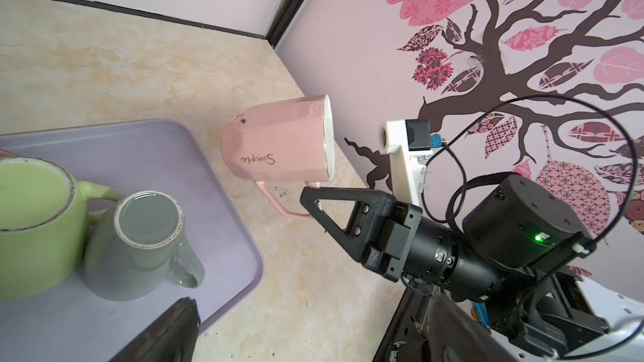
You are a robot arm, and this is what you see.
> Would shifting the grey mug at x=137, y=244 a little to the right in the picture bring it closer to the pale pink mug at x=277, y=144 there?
Yes.
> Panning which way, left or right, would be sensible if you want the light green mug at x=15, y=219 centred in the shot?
Left.
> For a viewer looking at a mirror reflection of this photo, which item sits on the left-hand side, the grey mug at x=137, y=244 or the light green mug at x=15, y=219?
The grey mug.
